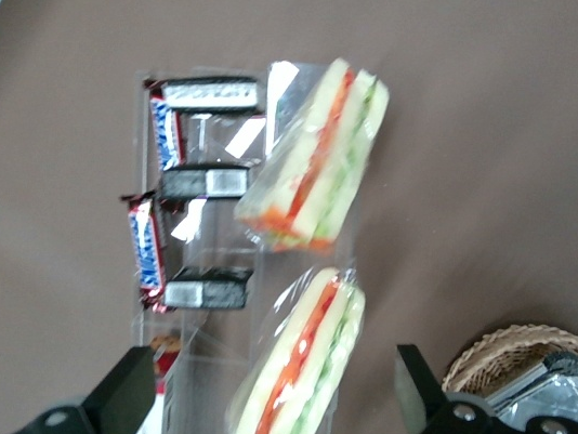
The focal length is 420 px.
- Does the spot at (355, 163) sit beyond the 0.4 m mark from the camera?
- Nope
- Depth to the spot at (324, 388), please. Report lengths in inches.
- Roughly 11.4 in
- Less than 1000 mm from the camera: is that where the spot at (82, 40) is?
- Yep
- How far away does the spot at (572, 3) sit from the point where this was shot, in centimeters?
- Roughly 41.9 cm
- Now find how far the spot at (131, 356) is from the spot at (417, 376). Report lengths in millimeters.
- Roughly 86 mm
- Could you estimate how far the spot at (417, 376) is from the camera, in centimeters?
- Roughly 11.4 cm
